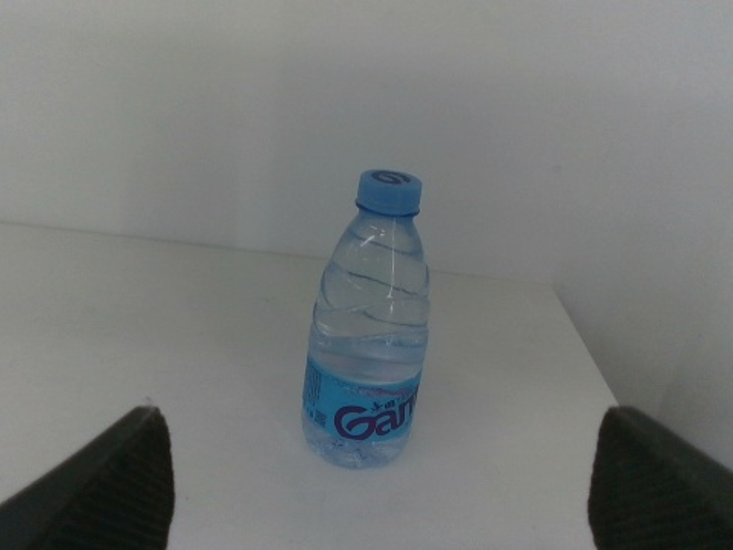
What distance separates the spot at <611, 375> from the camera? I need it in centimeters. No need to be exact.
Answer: about 71 cm
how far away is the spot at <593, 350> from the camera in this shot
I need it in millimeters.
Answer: about 695 mm
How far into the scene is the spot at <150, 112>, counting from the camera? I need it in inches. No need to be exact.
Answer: about 23 in
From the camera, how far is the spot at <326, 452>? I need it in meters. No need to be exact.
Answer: about 0.39 m
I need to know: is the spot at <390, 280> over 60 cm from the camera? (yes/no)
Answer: no
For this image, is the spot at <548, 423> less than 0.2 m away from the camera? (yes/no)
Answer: no
